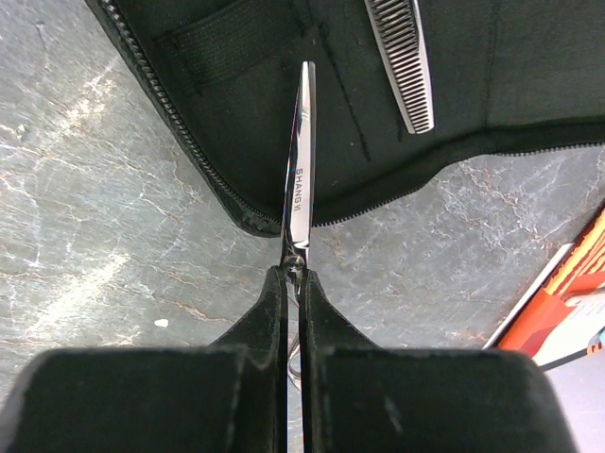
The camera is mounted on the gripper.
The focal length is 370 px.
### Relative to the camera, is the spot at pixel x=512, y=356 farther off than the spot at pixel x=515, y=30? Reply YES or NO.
NO.

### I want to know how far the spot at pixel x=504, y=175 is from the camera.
18.5 centimeters.

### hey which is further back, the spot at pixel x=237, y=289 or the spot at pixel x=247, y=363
The spot at pixel x=237, y=289.

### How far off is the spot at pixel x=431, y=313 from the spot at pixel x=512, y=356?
25.6 centimeters.

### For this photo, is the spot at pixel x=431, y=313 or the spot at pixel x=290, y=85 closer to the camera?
The spot at pixel x=290, y=85.

